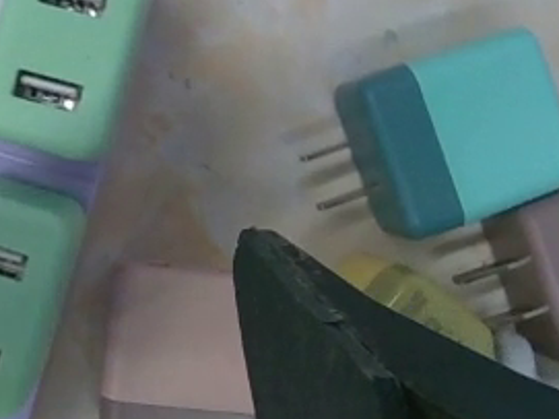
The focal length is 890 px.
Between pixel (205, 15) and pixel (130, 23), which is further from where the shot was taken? pixel (205, 15)
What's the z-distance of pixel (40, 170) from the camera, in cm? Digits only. 19.8
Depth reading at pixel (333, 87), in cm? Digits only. 24.4
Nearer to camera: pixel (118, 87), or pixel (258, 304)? pixel (258, 304)
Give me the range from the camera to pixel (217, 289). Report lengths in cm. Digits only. 21.7
